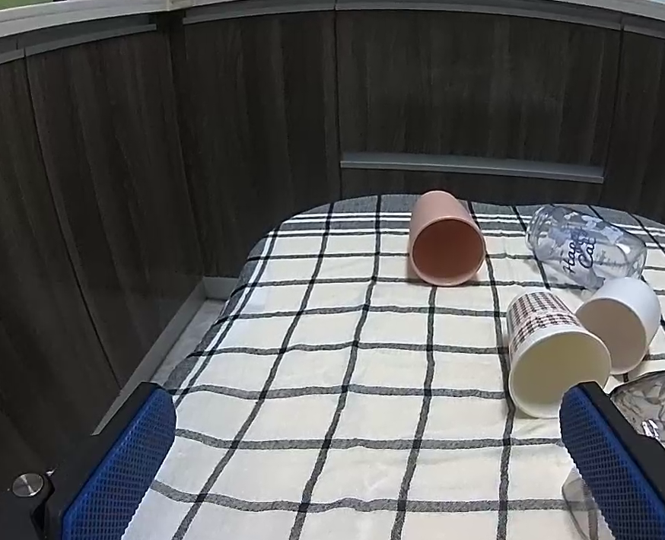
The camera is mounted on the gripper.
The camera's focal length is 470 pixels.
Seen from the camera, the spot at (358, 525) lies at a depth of 243 millimeters.
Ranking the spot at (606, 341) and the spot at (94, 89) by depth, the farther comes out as the spot at (94, 89).
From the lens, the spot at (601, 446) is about 81 millimeters away.
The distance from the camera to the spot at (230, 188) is 1094 millimeters.
